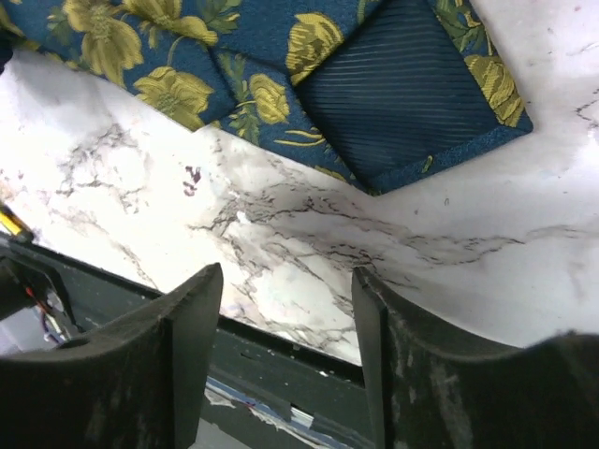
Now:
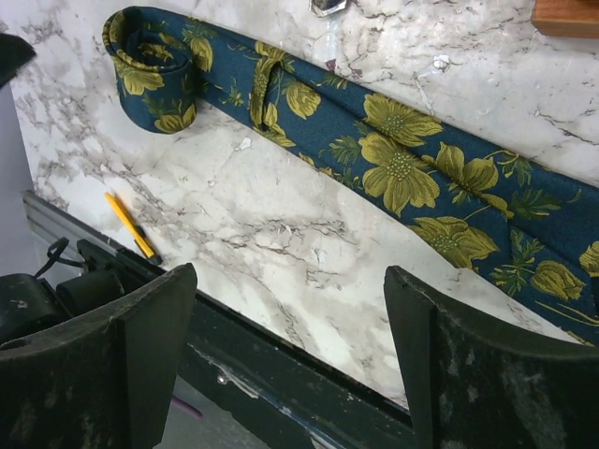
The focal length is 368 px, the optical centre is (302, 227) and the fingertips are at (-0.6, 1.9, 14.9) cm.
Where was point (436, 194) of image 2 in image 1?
[138, 44]
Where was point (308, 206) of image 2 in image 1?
[88, 118]
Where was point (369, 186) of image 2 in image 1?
[90, 63]
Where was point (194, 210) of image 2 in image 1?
[26, 168]
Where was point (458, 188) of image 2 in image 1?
[148, 26]
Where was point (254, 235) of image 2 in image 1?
[72, 174]
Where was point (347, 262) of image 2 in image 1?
[140, 171]
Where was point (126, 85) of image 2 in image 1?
out of view
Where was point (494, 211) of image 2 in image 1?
[188, 42]
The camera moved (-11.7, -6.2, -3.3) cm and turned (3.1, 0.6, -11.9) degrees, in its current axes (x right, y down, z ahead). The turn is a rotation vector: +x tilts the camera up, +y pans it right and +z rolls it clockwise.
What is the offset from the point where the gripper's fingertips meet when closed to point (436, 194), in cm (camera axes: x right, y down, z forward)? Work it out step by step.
Match in image 1: (138, 44)
Lens distortion: small
Without the rotation = (138, 44) rotated by (-3.1, -0.6, 11.9) degrees = (176, 38)
Disparity in x = 176 - 436 = -260 px
Pixels from centre = 176 - 302 = -126 px
Depth = (focal length · move right - pixels from centre · move ahead) / disparity = (368 · (-11.7) - (-126) · (-3.3)) / (-260) = (-4305.6 - 415.8) / (-260) = -4721.4 / (-260) = 18.2 cm
Right of the camera = (x - centre x) · depth / focal length = (436 - 302) · 18.2 / 368 = 6.6 cm
Down from the camera = (y - centre y) · depth / focal length = (194 - 227) · 18.2 / 368 = -1.6 cm
Offset = (right, down, depth) - fingertips = (6.6, -1.6, 18.2) - (-0.6, 1.9, 14.9) = (7.2, -3.5, 3.3) cm
Between the fingers? no
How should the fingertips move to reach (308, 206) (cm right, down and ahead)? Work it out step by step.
Match in image 1: (88, 118)
Lens distortion: small
Without the rotation = (88, 118) rotated by (-3.1, -0.6, 11.9) degrees = (111, 97)
Disparity in x = 111 - 308 = -197 px
Pixels from centre = 111 - 302 = -191 px
Depth = (focal length · move right - pixels from centre · move ahead) / disparity = (368 · (-11.7) - (-191) · (-3.3)) / (-197) = (-4305.6 - 630.3) / (-197) = -4935.9 / (-197) = 25.1 cm
Right of the camera = (x - centre x) · depth / focal length = (308 - 302) · 25.1 / 368 = 0.4 cm
Down from the camera = (y - centre y) · depth / focal length = (206 - 227) · 25.1 / 368 = -1.4 cm
Offset = (right, down, depth) - fingertips = (0.4, -1.4, 25.1) - (-0.6, 1.9, 14.9) = (1.0, -3.3, 10.2) cm
Between the fingers? no
